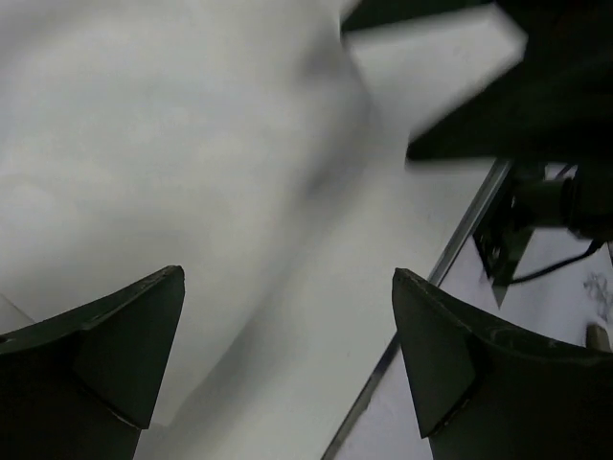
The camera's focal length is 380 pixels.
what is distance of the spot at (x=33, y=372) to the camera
2.7 inches.
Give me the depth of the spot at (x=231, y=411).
9.5 inches.
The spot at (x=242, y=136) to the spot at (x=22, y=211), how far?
5.0 inches.
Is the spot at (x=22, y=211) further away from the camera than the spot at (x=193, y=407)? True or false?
False.
